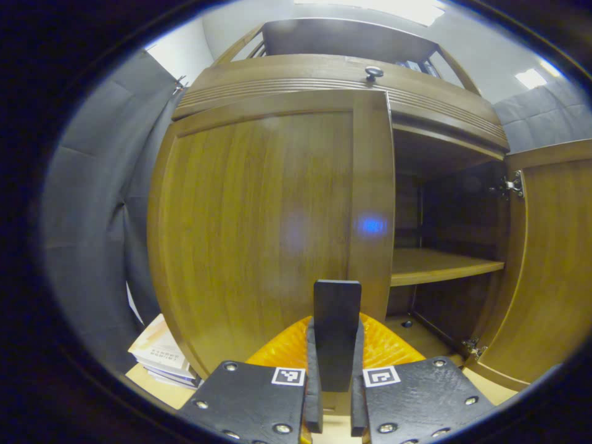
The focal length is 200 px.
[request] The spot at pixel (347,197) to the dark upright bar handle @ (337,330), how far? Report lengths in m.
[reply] 0.123
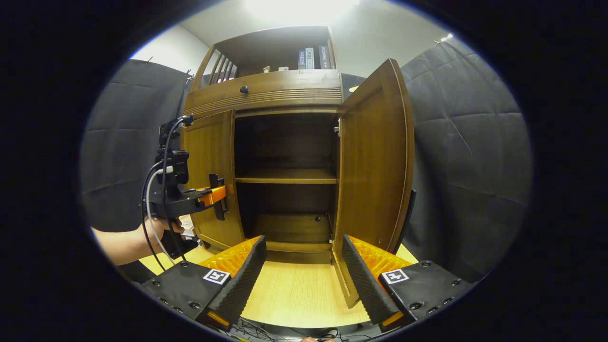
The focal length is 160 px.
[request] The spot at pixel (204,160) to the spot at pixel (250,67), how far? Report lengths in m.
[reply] 0.703
